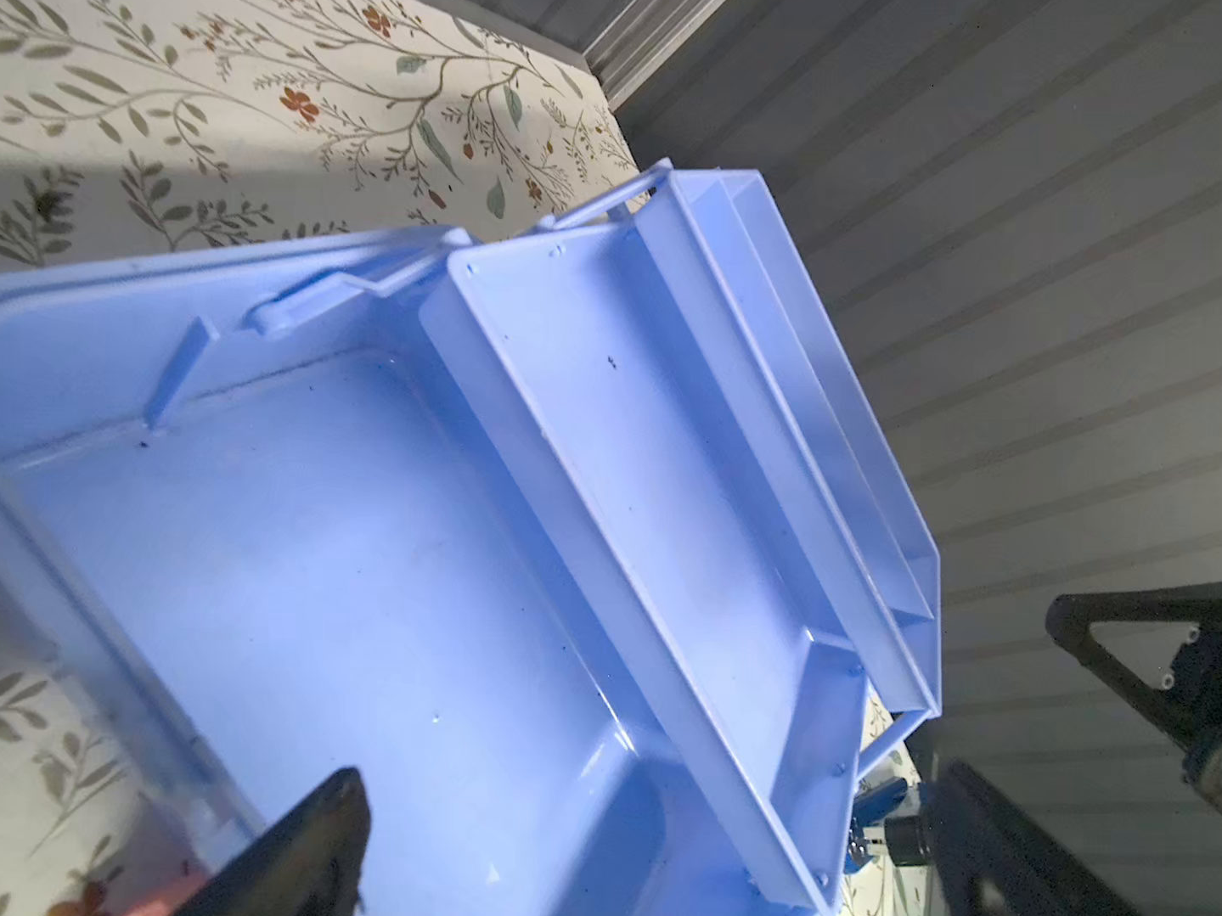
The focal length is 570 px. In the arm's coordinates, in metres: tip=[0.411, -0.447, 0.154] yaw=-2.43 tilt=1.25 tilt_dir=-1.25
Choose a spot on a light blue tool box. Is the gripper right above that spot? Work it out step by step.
Light blue tool box: at (453, 514)
Spot straight below the gripper: (305, 846)
Offset right in the picture ≈ 0.022 m
Offset up in the picture ≈ 0.109 m
Picture right, in the arm's axes = (cos(yaw), sin(yaw)) = (cos(-2.43), sin(-2.43)) = (-0.757, -0.653)
Picture up, in the arm's axes = (-sin(yaw), cos(yaw)) = (0.653, -0.757)
Move = offset right · picture right + offset up · picture up = 0.022 · (-0.757, -0.653) + 0.109 · (0.653, -0.757) = (0.055, -0.097) m
New position = tip + move = (0.411, -0.447) + (0.055, -0.097) = (0.466, -0.544) m
Length of the move = √(0.055² + (-0.097)²) = 0.112 m
Lined up (within 0.02 m)? 0.112 ≥ 0.02, so no
